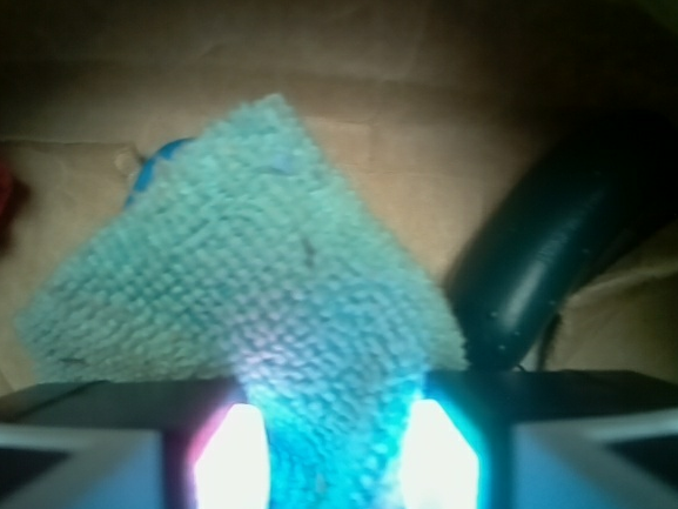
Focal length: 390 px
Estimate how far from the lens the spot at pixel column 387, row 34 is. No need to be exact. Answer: 9 cm
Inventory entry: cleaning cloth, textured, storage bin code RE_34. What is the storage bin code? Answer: The storage bin code is RE_34.
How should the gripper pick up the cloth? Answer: Pinch a raised fold or an edge between the jaws and lift it gently.
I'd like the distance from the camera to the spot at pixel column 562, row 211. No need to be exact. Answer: 8 cm
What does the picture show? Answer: A textured light blue-green cloth lies on a brown cardboard-like surface beside a dark, glossy rounded object, with gripper jaws at the bottom and bits of blue and red objects partly in view.
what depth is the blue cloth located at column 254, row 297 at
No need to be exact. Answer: 8 cm
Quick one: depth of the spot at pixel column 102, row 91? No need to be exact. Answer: 9 cm
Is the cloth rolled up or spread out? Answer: It is mostly spread out, with one corner pointing away from the gripper.
